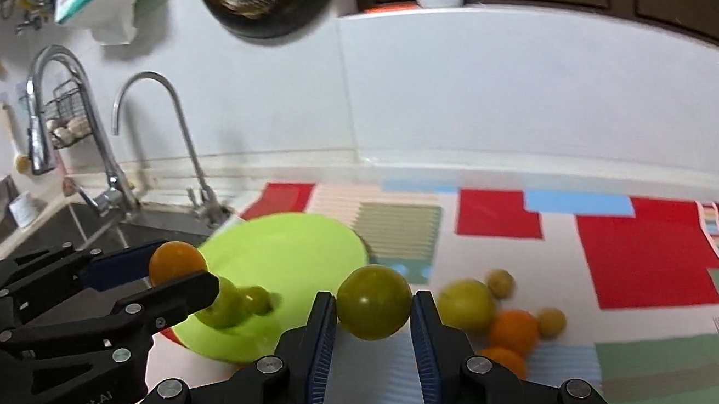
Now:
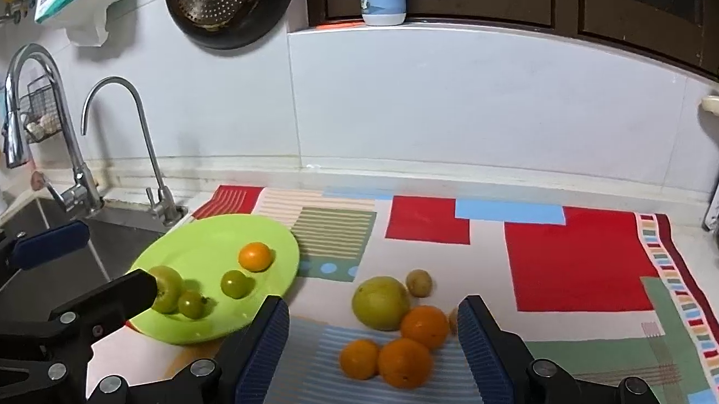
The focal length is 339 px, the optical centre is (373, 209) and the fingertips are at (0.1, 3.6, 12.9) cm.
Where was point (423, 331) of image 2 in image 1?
[514, 336]
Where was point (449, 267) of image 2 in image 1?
[525, 264]
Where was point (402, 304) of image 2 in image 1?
[489, 308]
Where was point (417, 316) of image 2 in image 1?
[507, 320]
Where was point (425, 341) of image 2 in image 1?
[516, 347]
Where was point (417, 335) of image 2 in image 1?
[508, 341]
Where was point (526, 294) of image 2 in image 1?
[605, 291]
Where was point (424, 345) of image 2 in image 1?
[516, 352]
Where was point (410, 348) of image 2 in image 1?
[507, 358]
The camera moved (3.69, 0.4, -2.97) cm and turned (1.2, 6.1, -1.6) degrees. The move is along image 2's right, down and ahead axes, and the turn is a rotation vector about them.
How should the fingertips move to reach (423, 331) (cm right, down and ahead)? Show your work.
Match in image 1: (514, 336)
Lens distortion: too large to triangulate
Depth by eye ≈ 25.8 cm
Right of the camera ≈ 4.1 cm
Down from the camera ≈ 9.8 cm
Offset = (right, down, depth) − fingertips = (4.1, 9.8, 25.8) − (0.1, 3.6, 12.9) = (4.0, 6.2, 12.9) cm
Between the fingers? no
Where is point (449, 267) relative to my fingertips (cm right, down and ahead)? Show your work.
Match in image 1: (525, 264)
Lens distortion: too large to triangulate
Depth by eye ≈ 36.9 cm
Right of the camera ≈ 8.6 cm
Down from the camera ≈ 6.4 cm
Offset = (right, down, depth) − fingertips = (8.6, 6.4, 36.9) − (0.1, 3.6, 12.9) = (8.5, 2.8, 24.0) cm
Between the fingers? no
